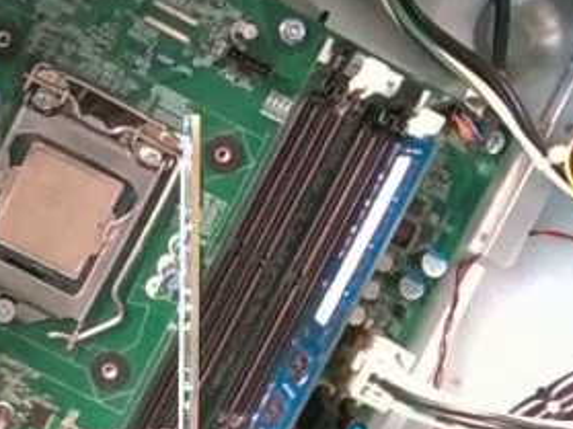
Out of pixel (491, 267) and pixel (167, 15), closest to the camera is pixel (167, 15).
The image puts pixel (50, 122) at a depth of 23.3 centimeters.
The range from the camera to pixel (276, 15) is 24.9 centimeters.
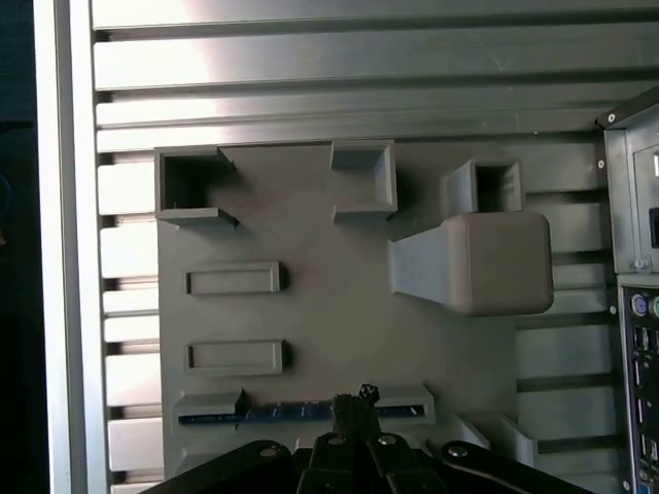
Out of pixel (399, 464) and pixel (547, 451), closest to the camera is pixel (399, 464).
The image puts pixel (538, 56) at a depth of 26.3 centimeters.
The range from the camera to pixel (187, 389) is 24.3 centimeters.
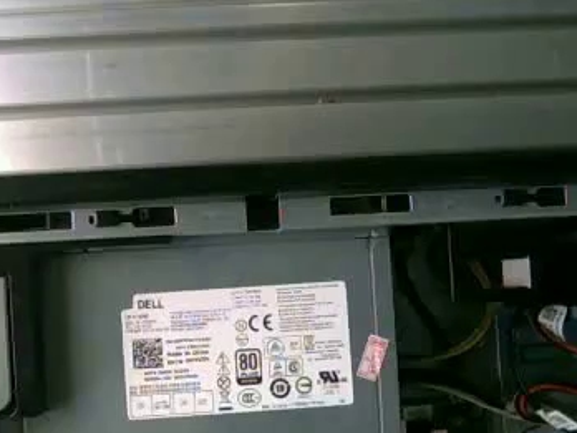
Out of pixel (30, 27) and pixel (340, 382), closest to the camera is pixel (340, 382).
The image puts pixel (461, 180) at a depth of 22.9 centimeters.
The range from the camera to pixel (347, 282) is 23.0 centimeters.
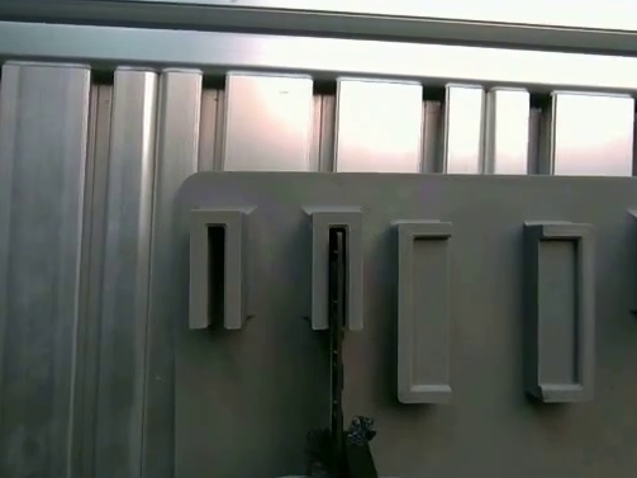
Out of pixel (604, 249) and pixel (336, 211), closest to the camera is pixel (336, 211).
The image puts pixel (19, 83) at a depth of 16.7 centimeters.
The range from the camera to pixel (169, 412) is 17.3 centimeters.
